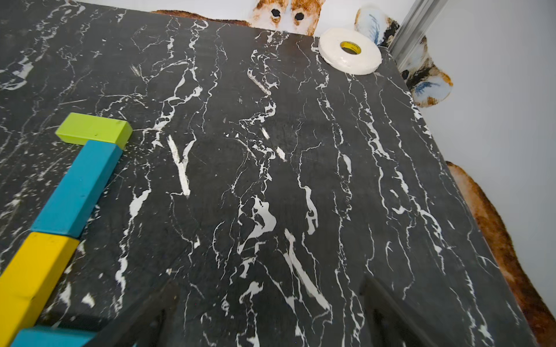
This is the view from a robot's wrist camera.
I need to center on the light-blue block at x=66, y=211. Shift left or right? Left
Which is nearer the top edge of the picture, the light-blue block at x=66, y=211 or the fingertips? The light-blue block at x=66, y=211
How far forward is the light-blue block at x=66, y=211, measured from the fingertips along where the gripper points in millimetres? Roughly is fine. 73 mm
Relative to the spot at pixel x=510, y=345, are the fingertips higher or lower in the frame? Higher
